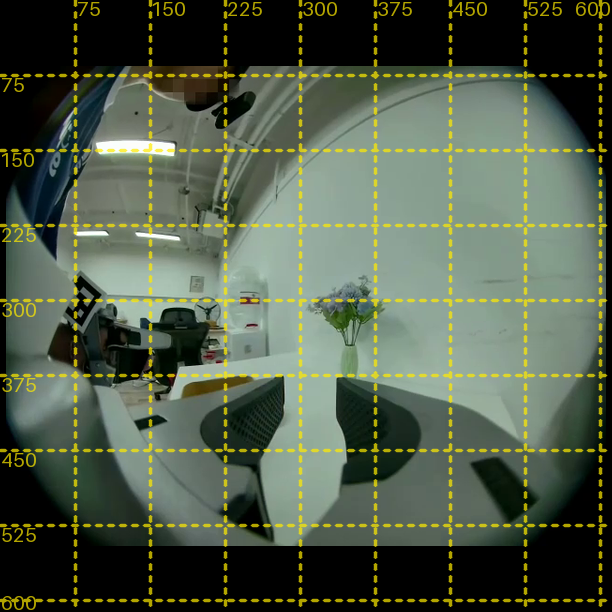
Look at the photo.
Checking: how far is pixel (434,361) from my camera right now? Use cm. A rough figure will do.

~32 cm

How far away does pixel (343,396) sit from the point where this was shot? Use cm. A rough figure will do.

~9 cm

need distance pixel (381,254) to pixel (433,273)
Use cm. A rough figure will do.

~19 cm

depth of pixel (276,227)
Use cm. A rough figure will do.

~112 cm

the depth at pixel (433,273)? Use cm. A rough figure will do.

~33 cm

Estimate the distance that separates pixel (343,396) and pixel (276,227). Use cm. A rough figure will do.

~132 cm

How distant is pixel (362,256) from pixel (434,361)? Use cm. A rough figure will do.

~44 cm

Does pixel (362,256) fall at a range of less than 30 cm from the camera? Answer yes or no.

no

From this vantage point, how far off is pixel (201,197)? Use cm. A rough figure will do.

~203 cm

